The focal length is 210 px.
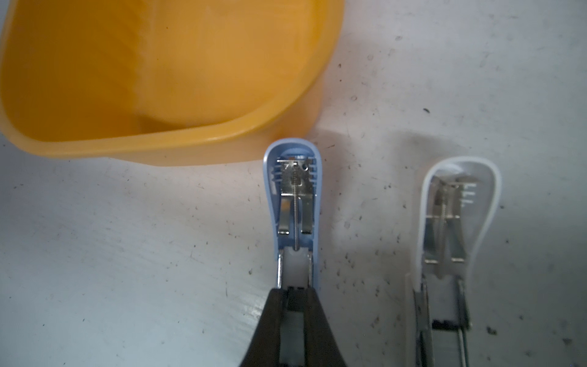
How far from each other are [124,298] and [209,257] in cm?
6.5

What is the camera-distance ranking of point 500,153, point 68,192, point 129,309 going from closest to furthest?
point 500,153 < point 129,309 < point 68,192

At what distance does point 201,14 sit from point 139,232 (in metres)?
0.16

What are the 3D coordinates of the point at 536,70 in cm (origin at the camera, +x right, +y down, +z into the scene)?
(14.0, -5.9, 11.9)

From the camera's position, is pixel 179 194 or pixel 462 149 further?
pixel 179 194

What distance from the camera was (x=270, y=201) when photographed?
0.10 m

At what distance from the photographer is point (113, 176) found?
15.4 centimetres

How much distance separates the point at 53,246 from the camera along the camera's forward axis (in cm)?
15.3

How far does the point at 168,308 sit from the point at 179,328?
1.3 centimetres

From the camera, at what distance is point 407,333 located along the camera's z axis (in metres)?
0.11

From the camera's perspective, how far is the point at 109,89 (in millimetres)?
141

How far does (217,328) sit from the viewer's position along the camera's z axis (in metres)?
0.12

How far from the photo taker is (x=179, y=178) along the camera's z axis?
0.474 ft

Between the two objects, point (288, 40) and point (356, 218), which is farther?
point (288, 40)

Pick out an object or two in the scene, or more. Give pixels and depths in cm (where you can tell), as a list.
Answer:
- opened blue stapler (293, 190): 10.4 cm
- white stapler (457, 206)

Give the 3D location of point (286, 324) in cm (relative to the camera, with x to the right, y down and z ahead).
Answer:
(-0.3, 6.8, 10.3)

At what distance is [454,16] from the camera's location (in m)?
0.13

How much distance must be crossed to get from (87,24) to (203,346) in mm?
200
